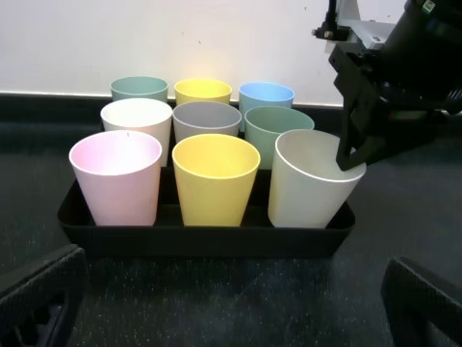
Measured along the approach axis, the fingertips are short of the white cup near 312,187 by 0.148 meters.
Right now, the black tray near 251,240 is 0.180 meters from the gripper tips.
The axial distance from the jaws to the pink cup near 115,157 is 0.187 meters.
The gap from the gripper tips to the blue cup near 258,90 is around 0.368 meters.
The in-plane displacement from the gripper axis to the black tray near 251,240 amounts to 0.019 meters right and 0.099 meters down.
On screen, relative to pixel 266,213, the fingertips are lower.
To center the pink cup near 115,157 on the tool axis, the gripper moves 0.108 meters left and 0.041 meters down.
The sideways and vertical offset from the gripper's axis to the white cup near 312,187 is 0.064 meters right and 0.044 meters down.
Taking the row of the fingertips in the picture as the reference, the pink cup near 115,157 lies above it.
